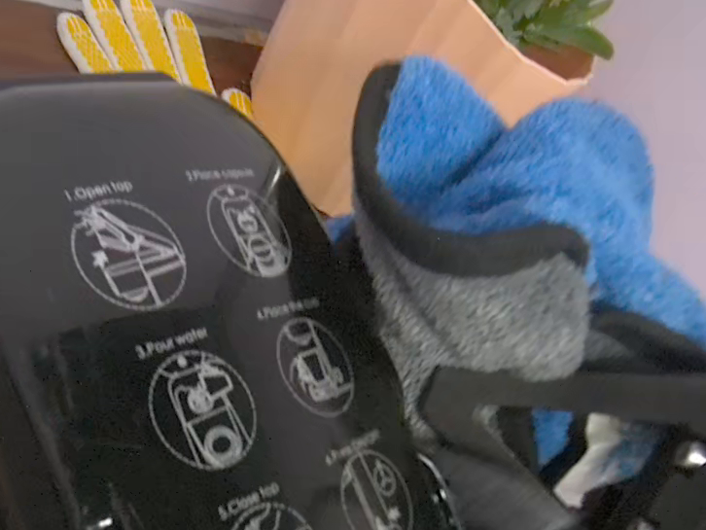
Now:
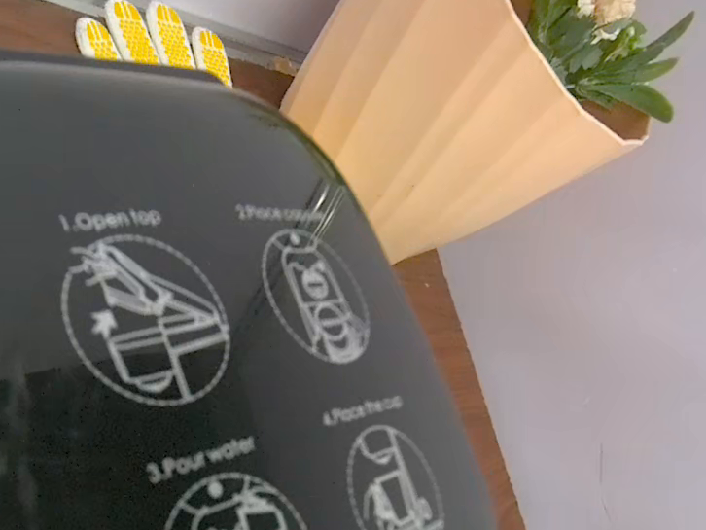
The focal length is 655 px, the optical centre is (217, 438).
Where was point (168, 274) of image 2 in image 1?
[141, 224]
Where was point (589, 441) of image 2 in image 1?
hidden
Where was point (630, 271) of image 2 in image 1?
hidden
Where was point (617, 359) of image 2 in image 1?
hidden
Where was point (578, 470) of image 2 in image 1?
hidden
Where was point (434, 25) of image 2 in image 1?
out of view
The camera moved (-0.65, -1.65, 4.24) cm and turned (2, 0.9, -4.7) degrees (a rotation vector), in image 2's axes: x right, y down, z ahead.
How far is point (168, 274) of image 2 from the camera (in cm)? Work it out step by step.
Match in image 1: (141, 224)
Lens distortion: small, but non-square pixels can throw off triangulation
Depth: about 8.8 cm
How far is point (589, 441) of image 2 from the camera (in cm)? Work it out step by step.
Match in image 1: hidden, so can't triangulate
Depth: about 51.6 cm
